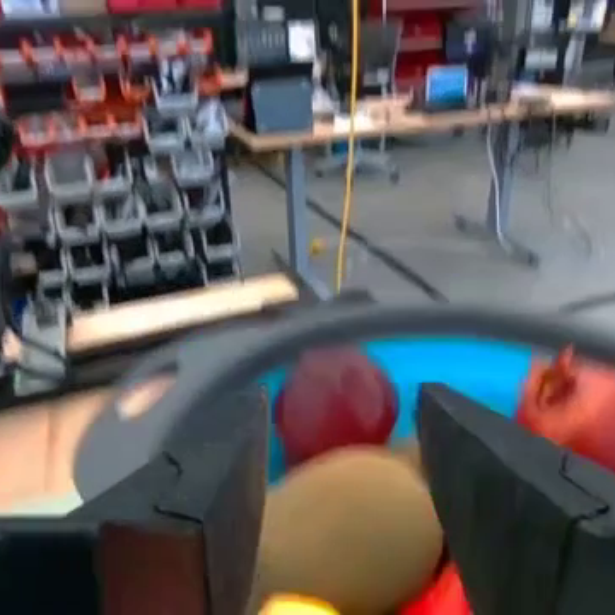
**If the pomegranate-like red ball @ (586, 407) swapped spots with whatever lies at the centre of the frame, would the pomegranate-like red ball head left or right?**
Left

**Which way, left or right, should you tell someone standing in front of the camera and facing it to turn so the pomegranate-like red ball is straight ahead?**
Left

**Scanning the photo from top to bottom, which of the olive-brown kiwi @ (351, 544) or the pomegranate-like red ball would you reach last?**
The olive-brown kiwi

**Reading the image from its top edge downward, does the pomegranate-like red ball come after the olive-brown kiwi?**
No

